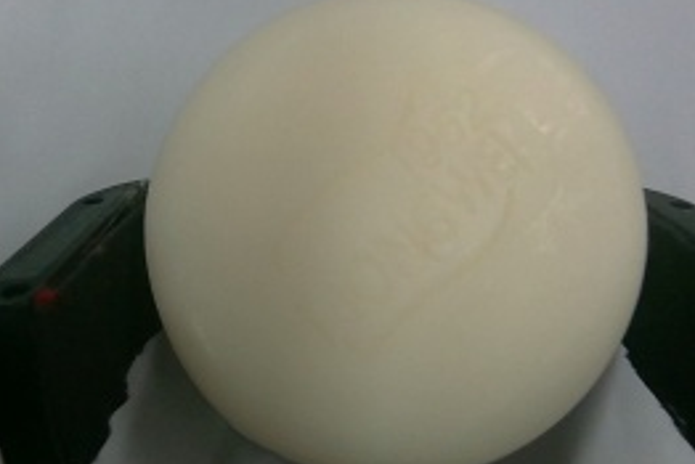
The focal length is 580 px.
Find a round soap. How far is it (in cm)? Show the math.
Pixel: (396, 197)
Endpoints: (147, 234), (643, 234)
Apparent span = 643 - 147 = 496 px
Actual span ≈ 5.7 cm
Distance from the camera = focal length × actual span / apparent span = 580 × 5.7 / 496 = 6.7 cm
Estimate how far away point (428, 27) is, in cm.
7.6
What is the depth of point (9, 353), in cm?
6.2
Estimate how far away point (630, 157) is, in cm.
6.7
